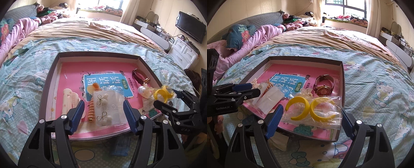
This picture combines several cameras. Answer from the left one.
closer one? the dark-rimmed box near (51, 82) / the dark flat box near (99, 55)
The dark-rimmed box

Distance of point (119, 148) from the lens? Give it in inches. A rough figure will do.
About 4 in

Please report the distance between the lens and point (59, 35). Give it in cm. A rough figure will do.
About 40 cm

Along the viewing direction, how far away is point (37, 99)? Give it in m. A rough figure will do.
About 0.13 m

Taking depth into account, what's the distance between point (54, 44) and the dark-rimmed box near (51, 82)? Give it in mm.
About 277 mm

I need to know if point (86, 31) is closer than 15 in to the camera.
No

